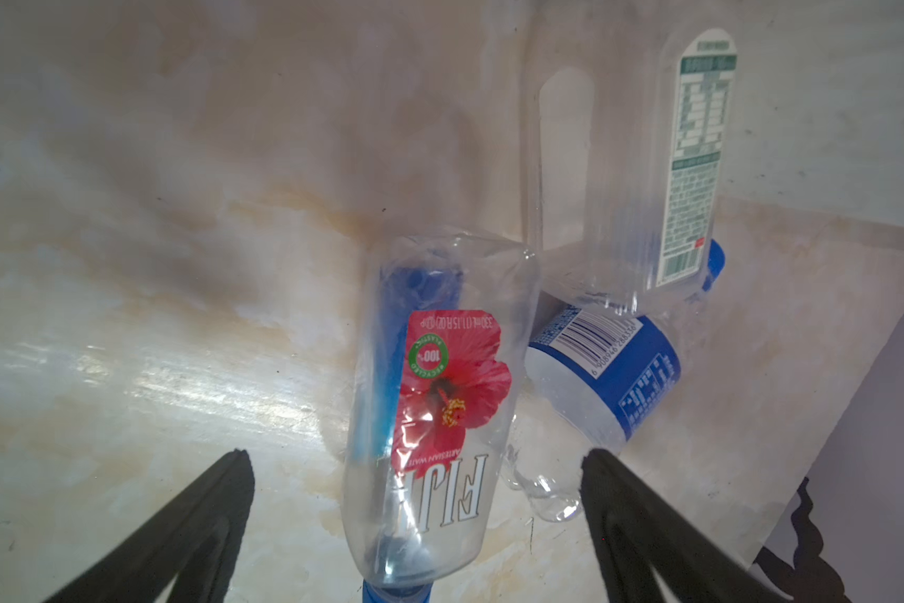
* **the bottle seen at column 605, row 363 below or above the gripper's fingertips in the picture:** above
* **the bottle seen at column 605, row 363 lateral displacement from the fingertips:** 8 centimeters right
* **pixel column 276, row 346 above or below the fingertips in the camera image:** above
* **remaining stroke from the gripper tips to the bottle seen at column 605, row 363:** 6 centimeters
